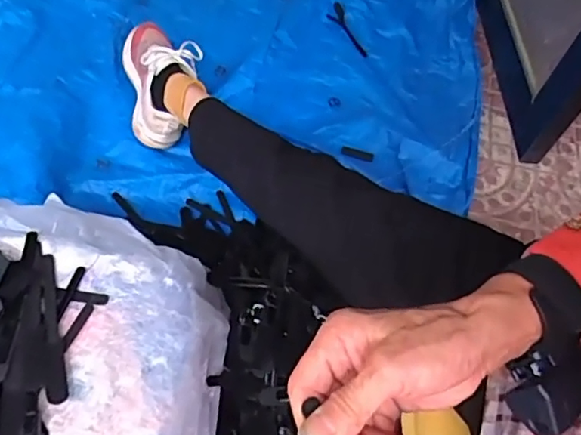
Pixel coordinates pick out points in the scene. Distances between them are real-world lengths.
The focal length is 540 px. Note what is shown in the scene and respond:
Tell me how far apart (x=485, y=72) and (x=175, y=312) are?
0.823m

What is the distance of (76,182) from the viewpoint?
87.5 cm

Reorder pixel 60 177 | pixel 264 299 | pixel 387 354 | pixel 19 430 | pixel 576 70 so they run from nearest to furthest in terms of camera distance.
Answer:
pixel 387 354 → pixel 19 430 → pixel 264 299 → pixel 576 70 → pixel 60 177

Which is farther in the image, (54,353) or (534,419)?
(54,353)

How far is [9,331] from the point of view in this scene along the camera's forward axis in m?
0.531

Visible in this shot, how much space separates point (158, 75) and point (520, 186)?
65.6 centimetres

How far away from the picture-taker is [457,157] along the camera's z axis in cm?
95.3

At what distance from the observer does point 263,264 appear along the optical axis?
693 millimetres

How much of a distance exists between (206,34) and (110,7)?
198 millimetres

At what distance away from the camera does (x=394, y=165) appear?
92.8cm

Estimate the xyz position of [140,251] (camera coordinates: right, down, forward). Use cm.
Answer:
(-15.5, 3.3, 58.0)

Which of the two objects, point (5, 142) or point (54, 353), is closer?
point (54, 353)

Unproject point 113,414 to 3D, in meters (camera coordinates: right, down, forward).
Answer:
(-0.155, 0.172, 0.511)

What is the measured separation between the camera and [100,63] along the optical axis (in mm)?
1002

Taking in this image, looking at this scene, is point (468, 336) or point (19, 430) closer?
point (468, 336)

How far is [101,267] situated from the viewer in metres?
0.564

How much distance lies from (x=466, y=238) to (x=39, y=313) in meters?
0.433

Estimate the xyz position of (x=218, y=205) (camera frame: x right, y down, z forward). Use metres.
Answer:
(-0.114, -0.023, 0.886)

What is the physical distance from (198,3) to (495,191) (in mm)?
696

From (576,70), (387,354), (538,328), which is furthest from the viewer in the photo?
(576,70)

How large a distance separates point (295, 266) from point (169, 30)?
626 mm

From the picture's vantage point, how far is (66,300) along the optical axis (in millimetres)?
553

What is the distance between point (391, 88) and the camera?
103.9cm
